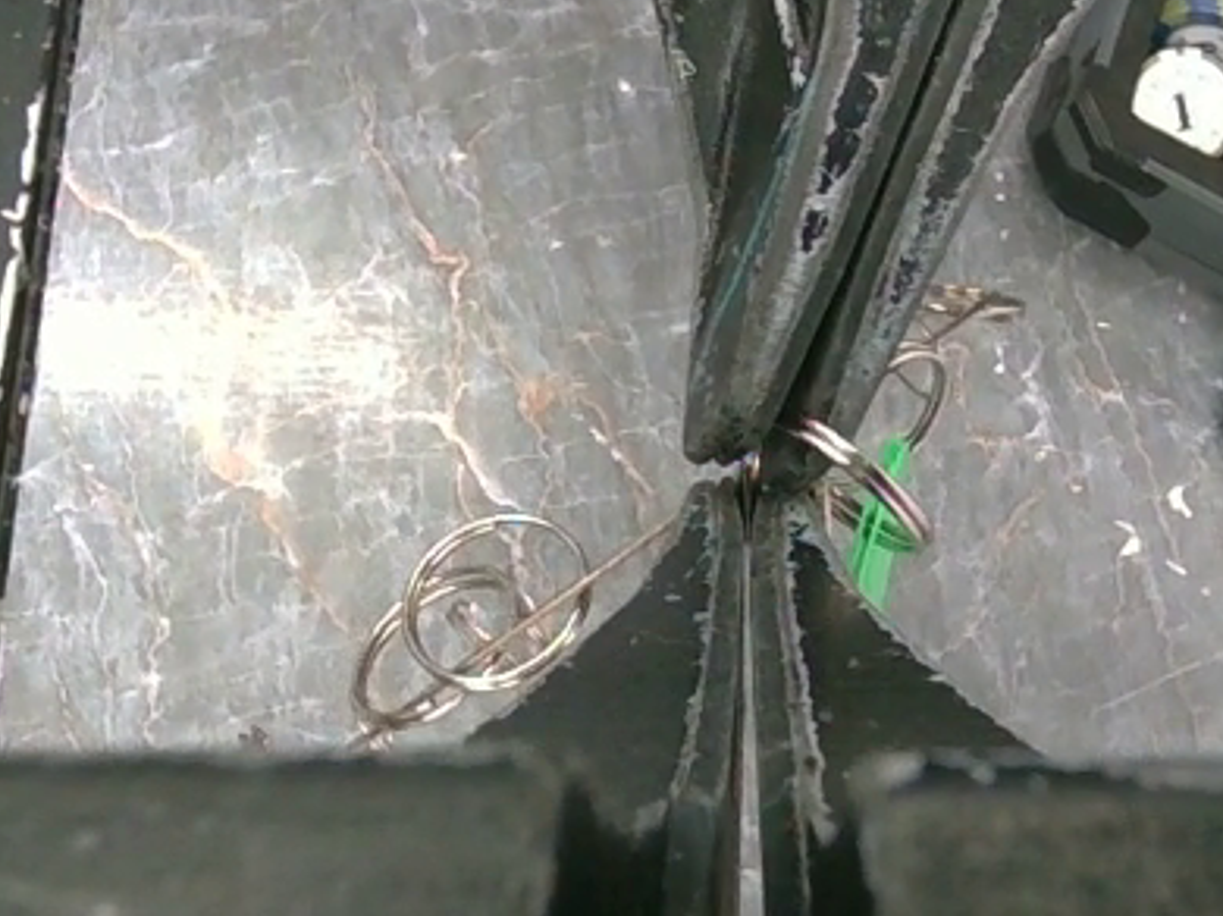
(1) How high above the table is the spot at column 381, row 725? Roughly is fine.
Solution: 0cm
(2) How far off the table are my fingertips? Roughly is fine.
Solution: 25cm
